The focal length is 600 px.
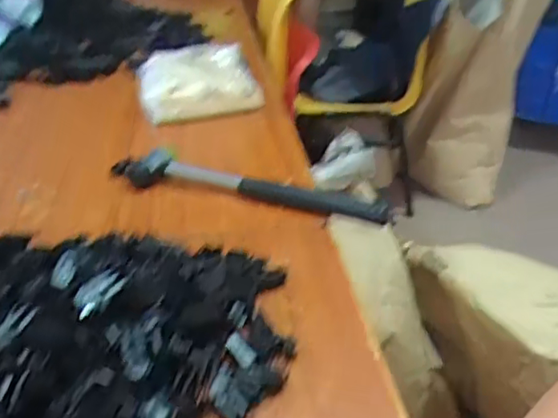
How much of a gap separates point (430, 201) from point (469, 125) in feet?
0.88

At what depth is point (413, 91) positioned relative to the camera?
5.095ft

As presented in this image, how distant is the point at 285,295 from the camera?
1.322 feet

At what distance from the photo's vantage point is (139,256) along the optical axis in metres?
0.39

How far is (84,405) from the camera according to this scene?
0.29 metres

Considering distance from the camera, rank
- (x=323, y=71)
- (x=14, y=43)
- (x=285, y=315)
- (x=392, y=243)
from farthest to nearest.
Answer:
(x=323, y=71) → (x=392, y=243) → (x=14, y=43) → (x=285, y=315)

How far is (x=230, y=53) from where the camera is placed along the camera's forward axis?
2.296 feet

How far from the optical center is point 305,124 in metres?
1.57

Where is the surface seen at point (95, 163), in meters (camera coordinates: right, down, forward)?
(-0.181, -0.045, 0.590)

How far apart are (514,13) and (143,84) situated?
1.34m

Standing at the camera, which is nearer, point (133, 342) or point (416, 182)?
point (133, 342)

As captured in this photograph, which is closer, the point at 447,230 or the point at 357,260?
the point at 357,260

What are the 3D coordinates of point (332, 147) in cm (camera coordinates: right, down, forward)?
(9.2, -10.6, 103.1)

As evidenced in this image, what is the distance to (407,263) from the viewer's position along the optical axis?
0.99 m

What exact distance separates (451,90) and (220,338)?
148.2cm

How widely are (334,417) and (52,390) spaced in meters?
0.15

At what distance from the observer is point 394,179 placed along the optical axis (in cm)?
182.6

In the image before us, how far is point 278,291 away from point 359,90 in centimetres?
142.3

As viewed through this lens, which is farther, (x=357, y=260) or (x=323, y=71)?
(x=323, y=71)

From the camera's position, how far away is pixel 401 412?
1.052ft

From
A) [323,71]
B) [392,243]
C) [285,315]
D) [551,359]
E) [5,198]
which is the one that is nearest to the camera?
[285,315]

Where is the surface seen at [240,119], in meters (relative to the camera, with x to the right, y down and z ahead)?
(-0.044, -0.100, 0.670)

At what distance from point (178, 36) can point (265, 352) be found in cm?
78.8
